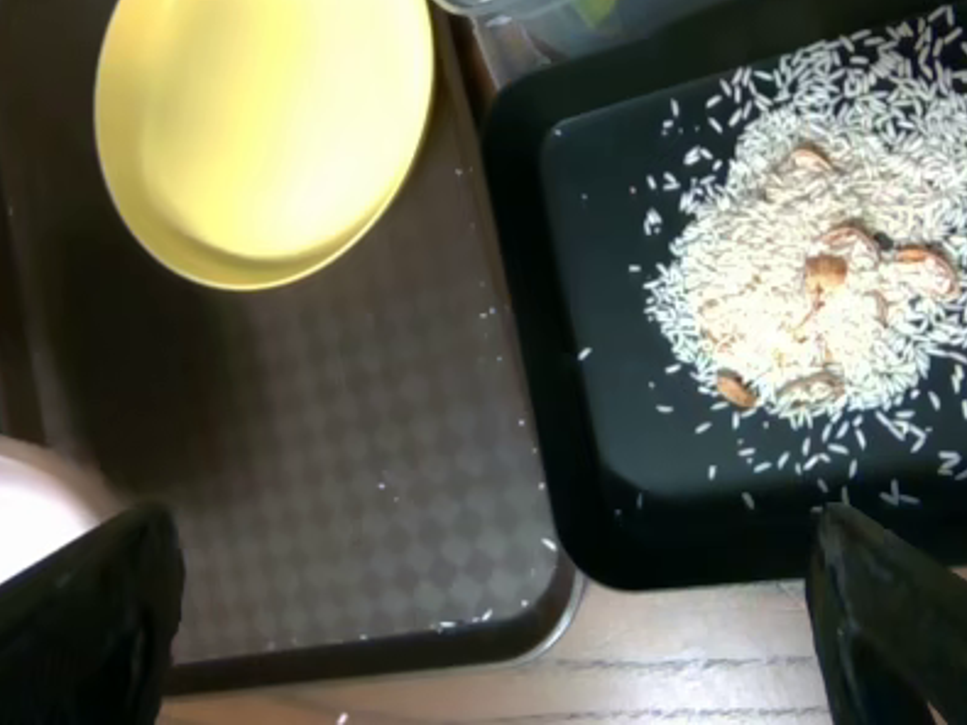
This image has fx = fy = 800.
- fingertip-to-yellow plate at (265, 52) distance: 331 millimeters
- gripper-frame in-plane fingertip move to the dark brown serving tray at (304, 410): Left by 84 millimeters, down by 135 millimeters
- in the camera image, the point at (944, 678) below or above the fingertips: Below
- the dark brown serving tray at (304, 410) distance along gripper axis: 235 millimeters
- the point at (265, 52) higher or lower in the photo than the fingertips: Higher
